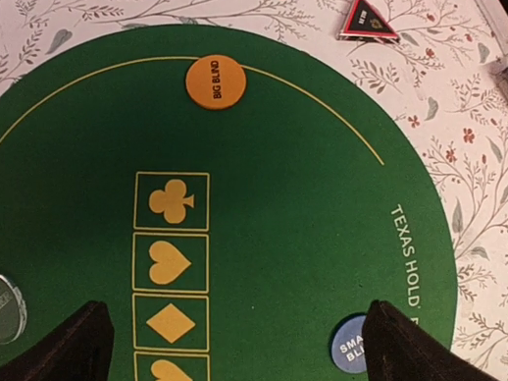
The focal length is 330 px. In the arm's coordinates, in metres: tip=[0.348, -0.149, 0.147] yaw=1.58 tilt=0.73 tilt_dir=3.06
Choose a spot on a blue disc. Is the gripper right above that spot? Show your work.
Blue disc: pixel (348, 350)
Where the gripper would land: (224, 280)
Error right in the picture ≈ 0.094 m
Error up in the picture ≈ -0.060 m
Picture right, in the arm's axes = (cos(yaw), sin(yaw)) = (cos(1.58), sin(1.58)) = (-0.009, 1.000)
Picture up, in the arm's axes = (-sin(yaw), cos(yaw)) = (-1.000, -0.009)
Move = error right × picture right + error up × picture up = 0.094 × (-0.009, 1.000) + (-0.060) × (-1.000, -0.009) = (0.059, 0.095) m
New position = tip + move = (0.348, -0.149) + (0.059, 0.095) = (0.407, -0.054) m
Length of the move = √(0.059² + 0.095²) = 0.112 m
Lined up (within 0.02 m)? 0.112 ≥ 0.02, so no
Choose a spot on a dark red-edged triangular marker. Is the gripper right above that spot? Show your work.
Dark red-edged triangular marker: pixel (365, 25)
Where the gripper would land: (224, 280)
Error right in the picture ≈ 0.131 m
Error up in the picture ≈ 0.220 m
Picture right, in the arm's axes = (cos(yaw), sin(yaw)) = (cos(1.58), sin(1.58)) = (-0.009, 1.000)
Picture up, in the arm's axes = (-sin(yaw), cos(yaw)) = (-1.000, -0.009)
Move = error right × picture right + error up × picture up = 0.131 × (-0.009, 1.000) + 0.220 × (-1.000, -0.009) = (-0.221, 0.129) m
New position = tip + move = (0.348, -0.149) + (-0.221, 0.129) = (0.127, -0.020) m
Length of the move = √((-0.221)² + 0.129²) = 0.256 m
Lined up (within 0.02 m)? 0.256 ≥ 0.02, so no
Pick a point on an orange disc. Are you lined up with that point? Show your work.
Orange disc: pixel (215, 79)
Where the gripper would land: (224, 280)
Error right in the picture ≈ -0.009 m
Error up in the picture ≈ 0.155 m
Picture right, in the arm's axes = (cos(yaw), sin(yaw)) = (cos(1.58), sin(1.58)) = (-0.009, 1.000)
Picture up, in the arm's axes = (-sin(yaw), cos(yaw)) = (-1.000, -0.009)
Move = error right × picture right + error up × picture up = -0.009 × (-0.009, 1.000) + 0.155 × (-1.000, -0.009) = (-0.155, -0.010) m
New position = tip + move = (0.348, -0.149) + (-0.155, -0.010) = (0.193, -0.159) m
Length of the move = √((-0.155)² + (-0.010)²) = 0.155 m
Lined up (within 0.02 m)? 0.155 ≥ 0.02, so no
